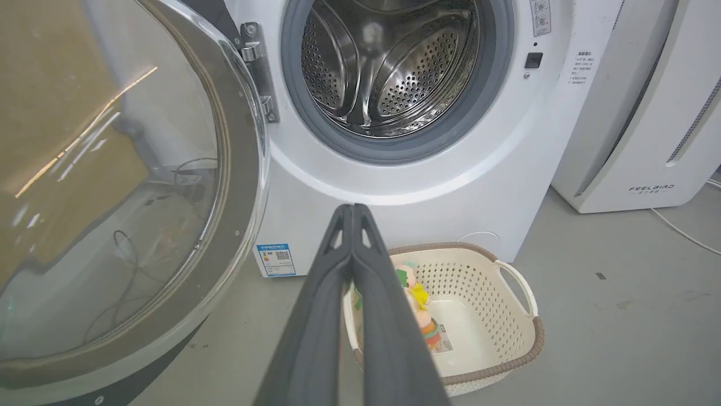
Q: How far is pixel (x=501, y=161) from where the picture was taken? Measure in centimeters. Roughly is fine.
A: 48
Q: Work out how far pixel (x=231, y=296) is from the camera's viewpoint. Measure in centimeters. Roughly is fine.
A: 65
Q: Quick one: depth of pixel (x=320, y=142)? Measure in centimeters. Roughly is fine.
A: 47
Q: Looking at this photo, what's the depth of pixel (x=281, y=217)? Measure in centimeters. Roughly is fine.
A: 54
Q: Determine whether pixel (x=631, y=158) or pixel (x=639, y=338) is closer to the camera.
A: pixel (x=639, y=338)
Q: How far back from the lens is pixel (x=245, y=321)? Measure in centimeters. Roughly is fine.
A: 60
